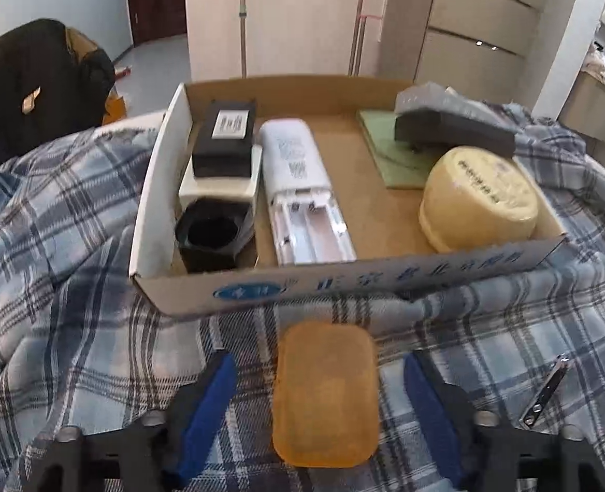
How far away from the viewer does the point at [522, 382] sit in m? Just the number. -> 0.129
How far back from the point at [471, 386] is the point at [306, 107] along the optical axis in m? Just the number. -> 0.126
I'm checking: the point at [501, 211] further than 0.06 metres from the camera? (yes/no) -> yes
Out of the point at [503, 214] and the point at [451, 59], which is closer in? -> point at [503, 214]
How far off is the point at [66, 262] from whoever took this picture in m? Just the number. -> 0.150
